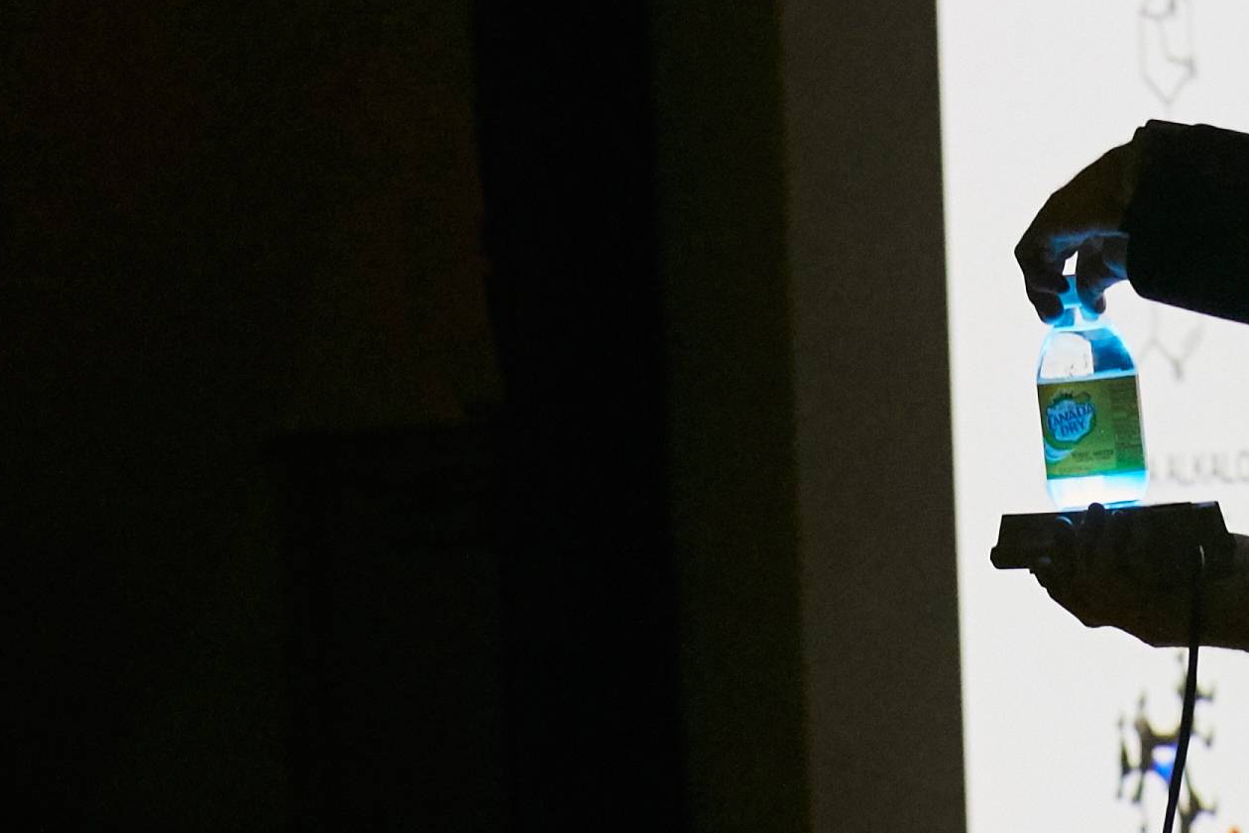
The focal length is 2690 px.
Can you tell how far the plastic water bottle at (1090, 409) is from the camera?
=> approximately 160.4 centimetres
